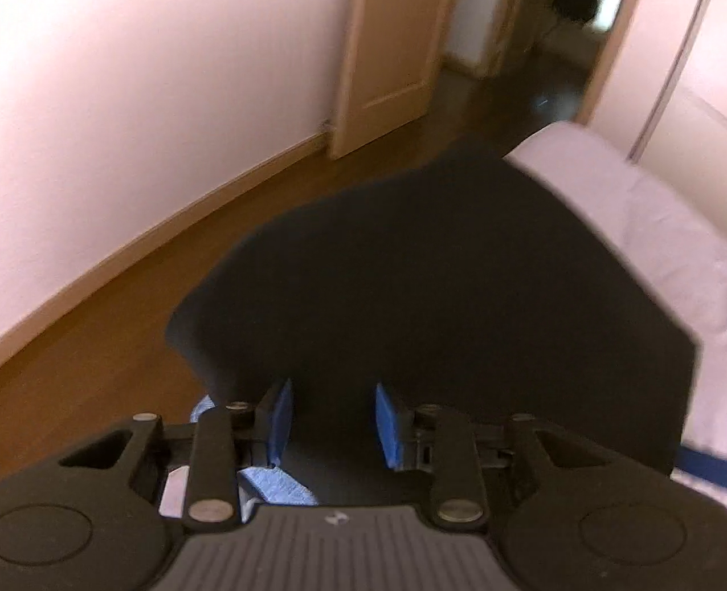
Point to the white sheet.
<689, 276>
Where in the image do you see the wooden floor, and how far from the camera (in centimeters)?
<90, 321>, 102.0 cm
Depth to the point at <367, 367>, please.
The range from the camera to the point at <367, 367> is 14.5 cm.
